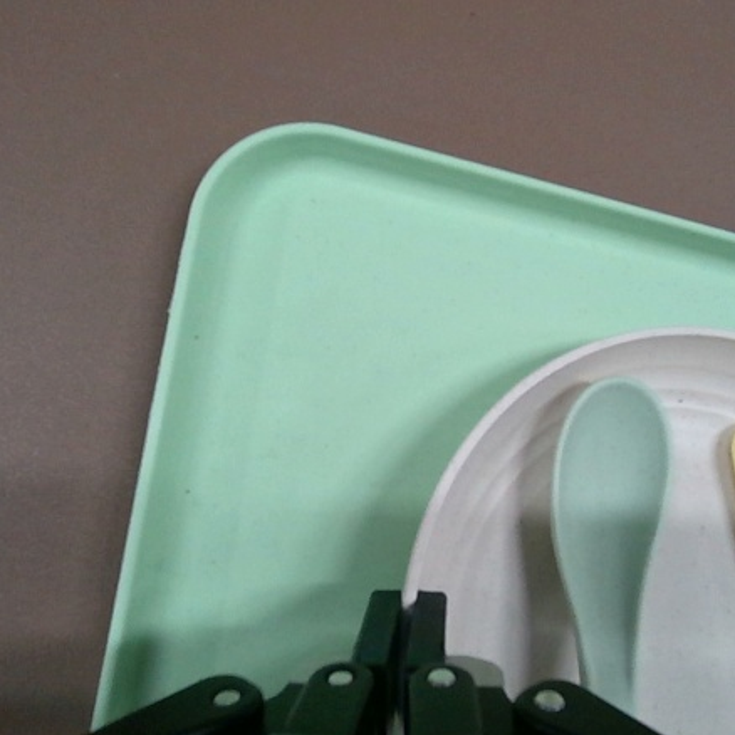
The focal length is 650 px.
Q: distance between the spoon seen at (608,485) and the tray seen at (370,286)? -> 8.8 centimetres
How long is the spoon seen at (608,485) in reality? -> 8.1 centimetres
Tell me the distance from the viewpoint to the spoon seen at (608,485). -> 18.0 centimetres
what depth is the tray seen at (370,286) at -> 18.7 centimetres
